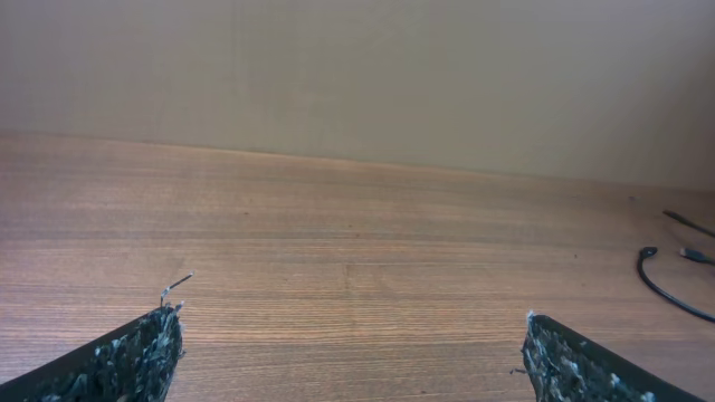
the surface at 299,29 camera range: 530 mm
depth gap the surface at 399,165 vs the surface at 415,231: 184 mm
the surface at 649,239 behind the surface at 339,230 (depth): 112 mm
